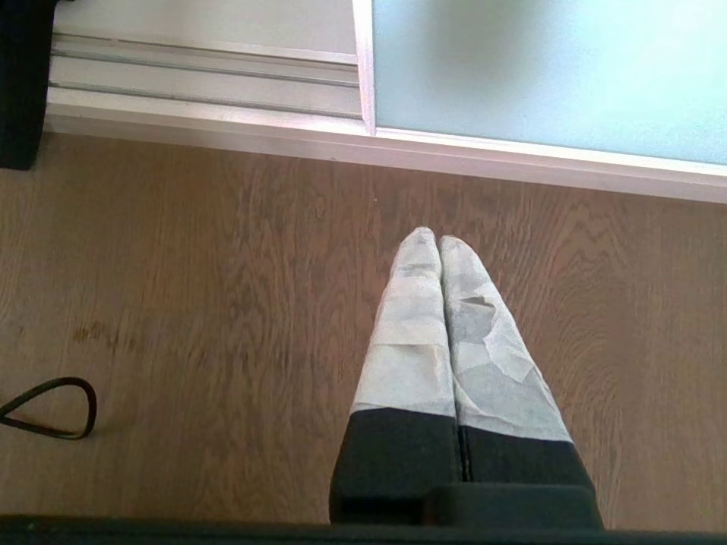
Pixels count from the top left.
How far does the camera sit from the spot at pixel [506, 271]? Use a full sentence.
The camera sees the spot at pixel [506, 271] at a depth of 66.2 centimeters.
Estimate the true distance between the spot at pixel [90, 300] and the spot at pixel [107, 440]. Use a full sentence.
The spot at pixel [107, 440] lies at a distance from the spot at pixel [90, 300] of about 17.9 centimeters.
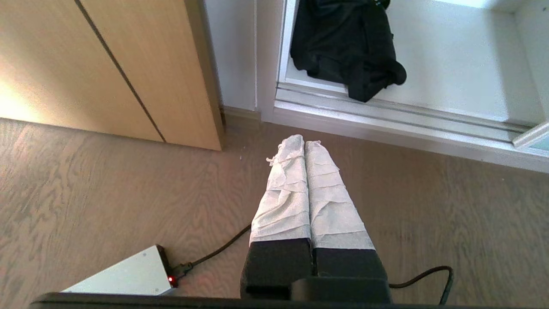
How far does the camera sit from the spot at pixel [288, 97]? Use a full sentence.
The camera sees the spot at pixel [288, 97] at a depth of 79.6 centimeters.
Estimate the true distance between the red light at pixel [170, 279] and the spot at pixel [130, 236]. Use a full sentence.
The spot at pixel [130, 236] lies at a distance from the red light at pixel [170, 279] of about 16.7 centimeters.
